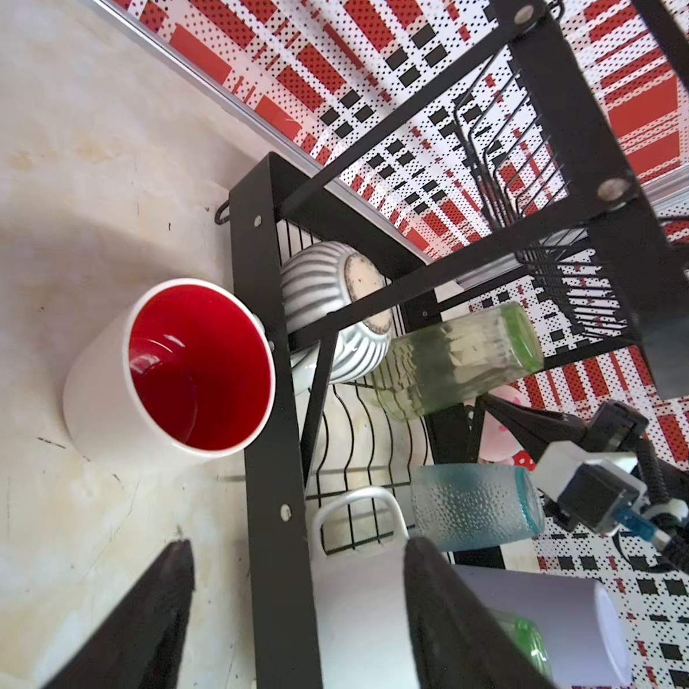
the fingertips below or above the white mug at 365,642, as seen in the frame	above
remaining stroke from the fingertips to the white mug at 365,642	0.051 meters
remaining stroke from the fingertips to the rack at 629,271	0.074 meters
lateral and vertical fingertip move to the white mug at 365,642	right 0.036 meters, down 0.134 meters
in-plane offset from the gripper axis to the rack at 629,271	right 0.121 meters, up 0.046 meters
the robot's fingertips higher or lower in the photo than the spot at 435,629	higher
